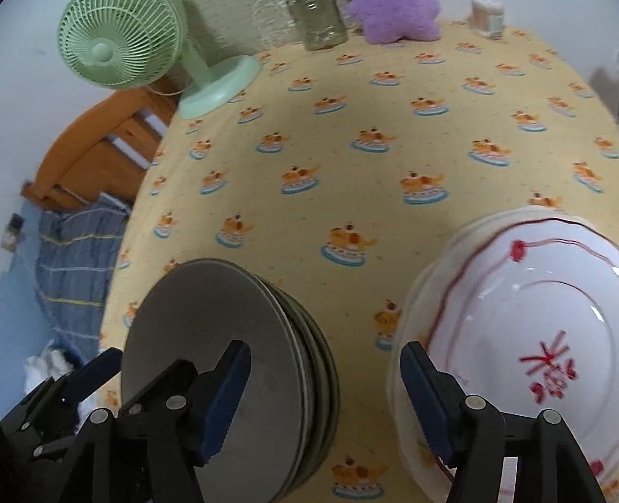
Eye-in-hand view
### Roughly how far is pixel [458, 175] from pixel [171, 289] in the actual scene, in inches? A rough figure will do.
The distance is about 9 in.

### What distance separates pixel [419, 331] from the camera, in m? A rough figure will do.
Close to 0.14 m.

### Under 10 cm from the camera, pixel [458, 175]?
no

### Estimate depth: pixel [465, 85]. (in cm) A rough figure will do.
Estimated at 26 cm.

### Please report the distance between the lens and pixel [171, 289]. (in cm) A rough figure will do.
That's 14 cm.

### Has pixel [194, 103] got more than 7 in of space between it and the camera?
yes

